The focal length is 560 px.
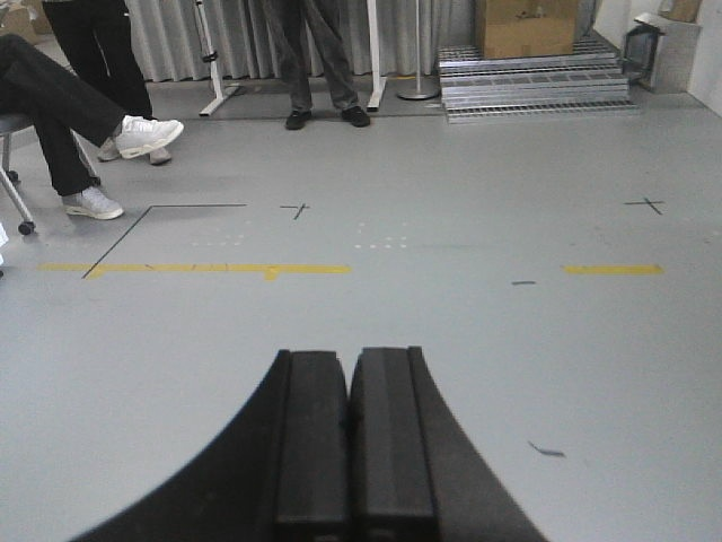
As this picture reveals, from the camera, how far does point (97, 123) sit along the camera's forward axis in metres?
2.053

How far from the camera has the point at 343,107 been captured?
3.032 m

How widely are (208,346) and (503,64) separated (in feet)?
7.786

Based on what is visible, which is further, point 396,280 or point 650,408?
point 396,280

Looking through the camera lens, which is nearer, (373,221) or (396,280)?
(396,280)

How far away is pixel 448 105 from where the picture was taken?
302.5 centimetres

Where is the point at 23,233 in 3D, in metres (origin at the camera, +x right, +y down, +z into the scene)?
(-1.264, -0.046, 2.177)

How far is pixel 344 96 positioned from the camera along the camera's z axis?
2.986 m

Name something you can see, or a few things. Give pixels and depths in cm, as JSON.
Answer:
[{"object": "grey floor", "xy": [452, 328], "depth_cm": 149.7}]

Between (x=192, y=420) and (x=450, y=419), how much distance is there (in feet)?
4.192

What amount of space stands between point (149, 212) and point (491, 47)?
202.5 cm

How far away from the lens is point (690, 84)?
3.010m

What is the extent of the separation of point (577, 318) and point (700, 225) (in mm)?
700

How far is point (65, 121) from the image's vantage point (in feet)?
6.725

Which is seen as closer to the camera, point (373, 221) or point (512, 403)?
point (512, 403)

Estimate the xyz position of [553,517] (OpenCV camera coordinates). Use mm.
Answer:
(372, 496, 1019)

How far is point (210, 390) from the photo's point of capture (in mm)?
1369

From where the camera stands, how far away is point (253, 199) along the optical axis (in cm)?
229.8
